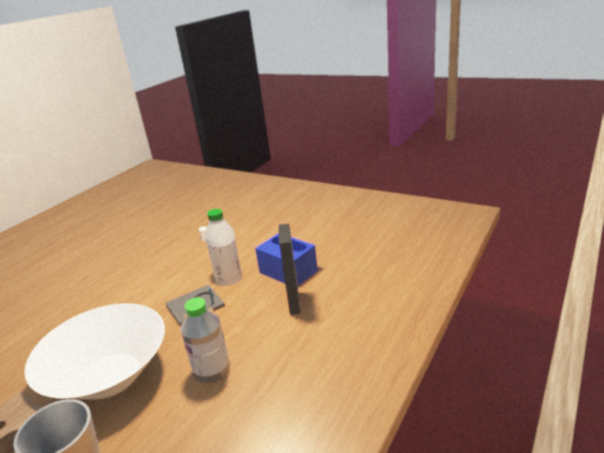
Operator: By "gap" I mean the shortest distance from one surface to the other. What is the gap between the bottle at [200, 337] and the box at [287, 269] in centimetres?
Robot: 14
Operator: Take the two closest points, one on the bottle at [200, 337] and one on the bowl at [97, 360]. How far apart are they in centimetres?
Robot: 4
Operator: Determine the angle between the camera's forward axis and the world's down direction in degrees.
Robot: 61
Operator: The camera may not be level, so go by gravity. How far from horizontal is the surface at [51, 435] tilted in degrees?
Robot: 83
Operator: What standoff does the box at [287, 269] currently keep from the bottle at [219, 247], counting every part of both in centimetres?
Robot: 12
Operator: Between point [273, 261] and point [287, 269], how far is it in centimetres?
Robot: 13
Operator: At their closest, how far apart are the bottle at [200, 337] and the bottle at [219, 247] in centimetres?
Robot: 20
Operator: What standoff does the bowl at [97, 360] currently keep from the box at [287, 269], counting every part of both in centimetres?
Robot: 21
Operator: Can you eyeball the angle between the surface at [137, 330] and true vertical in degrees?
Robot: 41
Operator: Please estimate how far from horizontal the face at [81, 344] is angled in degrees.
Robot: 49
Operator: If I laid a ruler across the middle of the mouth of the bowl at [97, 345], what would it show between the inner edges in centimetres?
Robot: 21
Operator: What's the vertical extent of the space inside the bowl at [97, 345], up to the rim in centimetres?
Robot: 6
